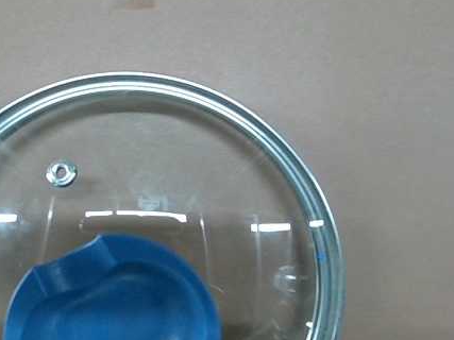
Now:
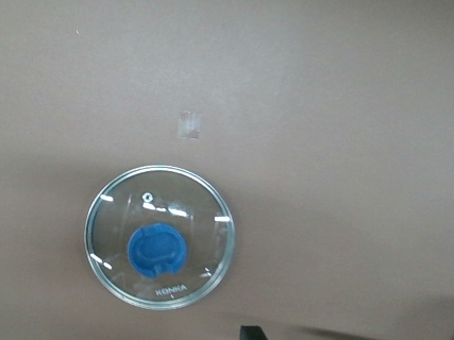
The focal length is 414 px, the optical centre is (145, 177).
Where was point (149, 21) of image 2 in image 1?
out of view
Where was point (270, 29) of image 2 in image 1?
out of view
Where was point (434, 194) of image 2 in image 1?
out of view
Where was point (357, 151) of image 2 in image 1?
out of view
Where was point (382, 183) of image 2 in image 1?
out of view
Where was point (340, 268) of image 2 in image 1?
out of view
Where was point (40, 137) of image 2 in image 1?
out of view
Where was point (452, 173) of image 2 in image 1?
out of view
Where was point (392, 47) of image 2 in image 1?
out of view
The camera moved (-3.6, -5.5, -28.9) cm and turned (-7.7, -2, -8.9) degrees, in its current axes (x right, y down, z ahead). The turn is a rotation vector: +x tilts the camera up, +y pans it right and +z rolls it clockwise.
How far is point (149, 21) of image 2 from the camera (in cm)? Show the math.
Same point in image 1: out of view, so can't triangulate
Depth ≈ 44.5 cm
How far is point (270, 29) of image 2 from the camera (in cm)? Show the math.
Same point in image 1: out of view, so can't triangulate
Depth ≈ 43.9 cm
